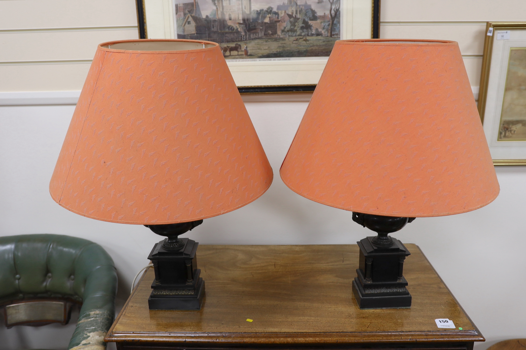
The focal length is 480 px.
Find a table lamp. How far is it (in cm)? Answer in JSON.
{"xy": [161, 152], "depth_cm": 97.3}
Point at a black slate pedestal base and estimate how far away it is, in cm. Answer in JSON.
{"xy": [381, 276], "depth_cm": 126.5}
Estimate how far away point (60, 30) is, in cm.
151.3
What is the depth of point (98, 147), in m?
0.991
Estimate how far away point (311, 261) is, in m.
1.485
